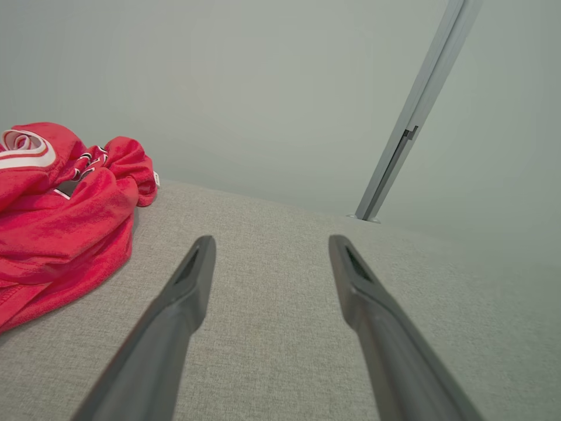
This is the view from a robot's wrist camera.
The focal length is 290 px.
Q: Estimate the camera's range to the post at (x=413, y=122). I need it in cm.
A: 70.0 cm.
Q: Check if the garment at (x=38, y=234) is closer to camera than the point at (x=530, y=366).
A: Yep.
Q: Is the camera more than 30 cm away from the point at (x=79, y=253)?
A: Nope.
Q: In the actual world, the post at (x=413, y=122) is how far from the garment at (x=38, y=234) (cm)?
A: 74.5 cm.
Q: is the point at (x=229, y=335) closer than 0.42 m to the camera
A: Yep.
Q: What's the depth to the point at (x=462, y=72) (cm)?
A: 64.5 cm.
